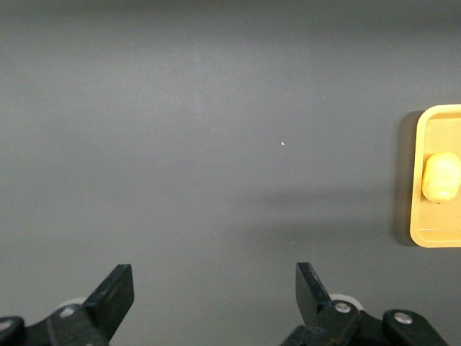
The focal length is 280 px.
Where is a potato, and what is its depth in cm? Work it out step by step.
Pixel: (441, 176)
Edges: (441, 152), (441, 202)
Apparent span = 202 - 152 = 50 px
True span ≈ 9.0 cm
Distance from the camera = focal length × true span / apparent span = 280 × 9.0 / 50 = 50.4 cm
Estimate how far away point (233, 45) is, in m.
0.512
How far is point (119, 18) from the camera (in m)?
0.515
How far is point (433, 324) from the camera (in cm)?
58.1
